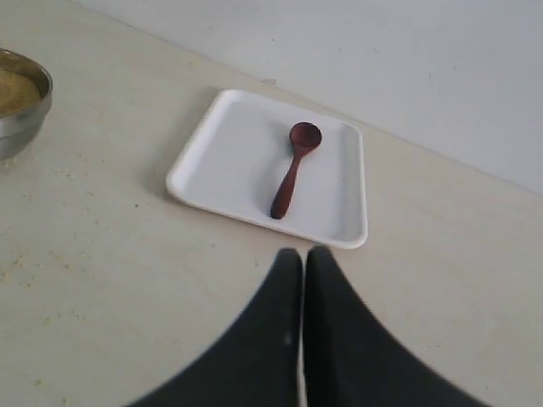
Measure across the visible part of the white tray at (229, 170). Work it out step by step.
Physical size ≈ 19.5 cm
Edge pixels: (190, 140), (365, 191)
Size in pixels = sqrt((365 - 190)^2 + (191 - 140)^2) = 182 px
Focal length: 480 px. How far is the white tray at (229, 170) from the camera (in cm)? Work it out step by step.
Depth = focal length * physical size / size in pixels = 480 * 19.5 / 182 = 51.4 cm
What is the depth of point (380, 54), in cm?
64.4
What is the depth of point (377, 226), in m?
0.49
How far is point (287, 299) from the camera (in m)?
0.09
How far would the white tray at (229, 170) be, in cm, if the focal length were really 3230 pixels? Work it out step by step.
Depth = focal length * physical size / size in pixels = 3230 * 19.5 / 182 = 346.1 cm
